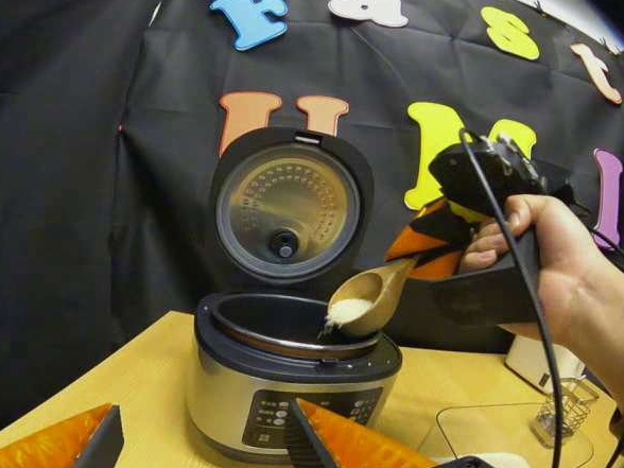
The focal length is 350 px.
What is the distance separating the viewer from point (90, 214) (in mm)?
692

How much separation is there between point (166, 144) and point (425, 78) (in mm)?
674

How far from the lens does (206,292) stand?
759 millimetres

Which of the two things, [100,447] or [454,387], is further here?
[454,387]

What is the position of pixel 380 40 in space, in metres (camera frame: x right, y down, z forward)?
(0.224, -0.571, 0.745)

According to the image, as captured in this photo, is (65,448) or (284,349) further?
(284,349)

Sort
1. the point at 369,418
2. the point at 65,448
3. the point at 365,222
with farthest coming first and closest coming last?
1. the point at 365,222
2. the point at 369,418
3. the point at 65,448

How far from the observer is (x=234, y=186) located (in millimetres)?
407

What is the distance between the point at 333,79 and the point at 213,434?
2.793ft

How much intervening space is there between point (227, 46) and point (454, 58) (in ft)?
2.029

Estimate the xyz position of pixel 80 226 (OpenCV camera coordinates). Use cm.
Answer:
(-54.9, -3.4, 67.0)

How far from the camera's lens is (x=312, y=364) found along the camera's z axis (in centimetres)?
26.8

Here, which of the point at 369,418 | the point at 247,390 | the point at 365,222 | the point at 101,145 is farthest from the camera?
the point at 101,145

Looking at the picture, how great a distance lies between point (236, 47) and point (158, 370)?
0.923 meters

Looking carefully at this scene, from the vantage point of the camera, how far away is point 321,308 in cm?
43.9

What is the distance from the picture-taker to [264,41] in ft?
2.619

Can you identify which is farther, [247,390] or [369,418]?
[369,418]

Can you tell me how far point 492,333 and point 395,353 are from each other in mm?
594

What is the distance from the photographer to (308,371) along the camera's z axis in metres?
0.254

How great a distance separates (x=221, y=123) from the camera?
0.776 m

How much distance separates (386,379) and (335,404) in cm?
5.3

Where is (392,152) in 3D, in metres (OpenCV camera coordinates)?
(0.190, -0.209, 0.737)

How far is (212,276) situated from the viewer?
752mm
